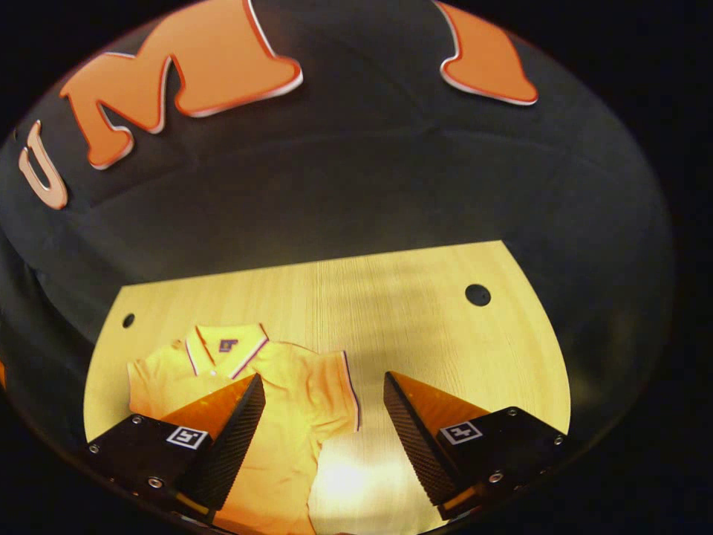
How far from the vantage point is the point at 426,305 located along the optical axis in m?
0.390

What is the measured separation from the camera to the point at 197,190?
280 mm

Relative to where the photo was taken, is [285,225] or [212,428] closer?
[212,428]

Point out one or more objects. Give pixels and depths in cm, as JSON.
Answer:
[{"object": "booth wall", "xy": [323, 192], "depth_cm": 32.4}, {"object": "shirt", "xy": [286, 386], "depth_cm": 30.4}]

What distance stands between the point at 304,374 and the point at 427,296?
251 millimetres

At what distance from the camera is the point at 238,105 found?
0.180 m

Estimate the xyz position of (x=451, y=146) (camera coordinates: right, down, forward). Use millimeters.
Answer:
(132, -179, 259)

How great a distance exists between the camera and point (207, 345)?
0.357 m

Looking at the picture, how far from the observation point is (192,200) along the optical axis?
293mm

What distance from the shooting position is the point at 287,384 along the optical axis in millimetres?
306

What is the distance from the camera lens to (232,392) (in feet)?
0.337

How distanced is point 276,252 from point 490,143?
1.406ft

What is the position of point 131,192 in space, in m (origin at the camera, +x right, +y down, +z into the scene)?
(-0.359, -0.148, 0.240)

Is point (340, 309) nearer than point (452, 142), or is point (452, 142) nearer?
point (452, 142)

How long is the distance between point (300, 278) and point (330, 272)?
63mm

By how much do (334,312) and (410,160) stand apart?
29.5 cm

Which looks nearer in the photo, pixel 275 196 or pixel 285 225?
pixel 275 196

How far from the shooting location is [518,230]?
16.95 inches
